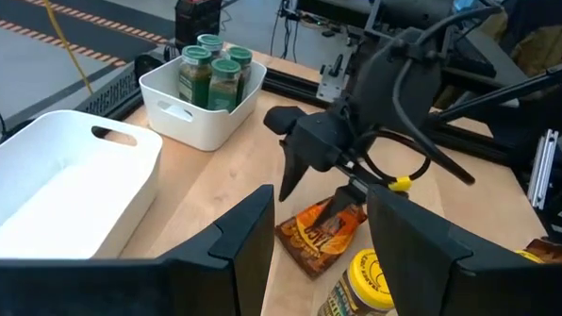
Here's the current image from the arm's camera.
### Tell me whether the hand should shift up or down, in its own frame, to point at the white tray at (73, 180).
down

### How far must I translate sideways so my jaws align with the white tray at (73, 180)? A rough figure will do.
0.28 meters to the left

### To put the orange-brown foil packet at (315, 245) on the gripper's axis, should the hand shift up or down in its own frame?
down

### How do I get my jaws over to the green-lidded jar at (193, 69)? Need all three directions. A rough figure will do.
0.16 meters to the left, then 0.01 meters up, then 0.39 meters forward

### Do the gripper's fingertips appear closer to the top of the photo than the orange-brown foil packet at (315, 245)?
yes

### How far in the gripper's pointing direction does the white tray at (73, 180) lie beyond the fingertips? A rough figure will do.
0.24 meters

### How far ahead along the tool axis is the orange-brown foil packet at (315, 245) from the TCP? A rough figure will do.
0.21 meters

